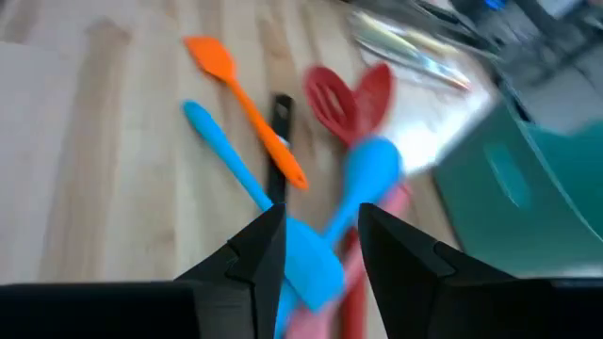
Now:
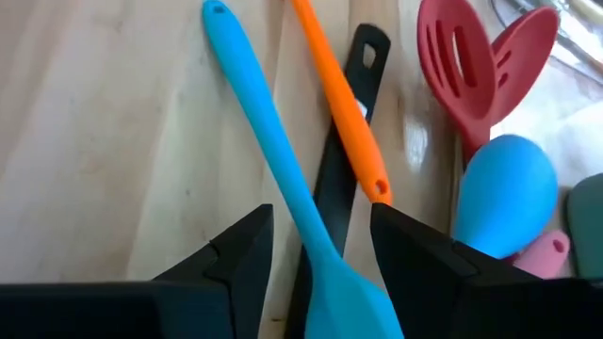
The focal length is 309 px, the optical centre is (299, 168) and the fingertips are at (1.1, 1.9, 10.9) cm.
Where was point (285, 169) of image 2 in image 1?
[247, 180]
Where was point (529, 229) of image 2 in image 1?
[385, 185]
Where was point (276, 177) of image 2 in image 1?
[243, 184]
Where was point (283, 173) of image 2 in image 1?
[246, 182]
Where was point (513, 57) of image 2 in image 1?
[371, 96]
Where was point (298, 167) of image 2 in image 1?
[253, 177]
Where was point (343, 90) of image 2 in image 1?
[270, 134]
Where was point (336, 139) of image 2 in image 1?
[271, 160]
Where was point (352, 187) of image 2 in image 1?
[283, 181]
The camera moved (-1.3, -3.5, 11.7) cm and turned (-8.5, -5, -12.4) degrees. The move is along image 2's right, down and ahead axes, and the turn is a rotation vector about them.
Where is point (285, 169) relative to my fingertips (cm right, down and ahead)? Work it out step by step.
In image 1: (247, 180)
Lens distortion: small
Without the rotation = (247, 180) rotated by (8.5, 5, 12.4) degrees = (278, 126)
Shift in y = 126 − 169 = -43 px
Pixels from centre = 126 − 168 = -42 px
Depth = (focal length × move down − pixels from centre × move ahead) / shift = (309 × (-3.5) − (-42) × 11.7) / (-43) = (-1081.5 − (-491.4)) / (-43) = -590.1 / (-43) = 13.7 cm
Right of the camera = (x − centre x) × depth / focal length = (285 − 299) × 13.7 / 309 = -0.6 cm
Down from the camera = (y − centre y) × depth / focal length = (169 − 168) × 13.7 / 309 = 0.0 cm
From the fingertips = (right, down, depth) − fingertips = (-0.6, 0.0, 13.7) − (1.1, 1.9, 10.9) = (-1.7, -1.9, 2.8) cm
Between the fingers? no
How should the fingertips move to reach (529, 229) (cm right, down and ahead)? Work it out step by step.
In image 1: (385, 185)
Lens distortion: small
Without the rotation = (385, 185) rotated by (8.5, 5, 12.4) degrees = (414, 161)
Shift in x = 414 − 529 = -115 px
Pixels from centre = 414 − 299 = 115 px
Depth = (focal length × move right − pixels from centre × move ahead) / shift = (309 × (-1.3) − 115 × 11.7) / (-115) = (-401.7 − 1345.5) / (-115) = -1747.2 / (-115) = 15.2 cm
Right of the camera ≈ 11.5 cm
Down from the camera ≈ 3.0 cm
From the fingertips = (right, down, depth) − fingertips = (11.5, 3.0, 15.2) − (1.1, 1.9, 10.9) = (10.4, 1.1, 4.3) cm
Between the fingers? no
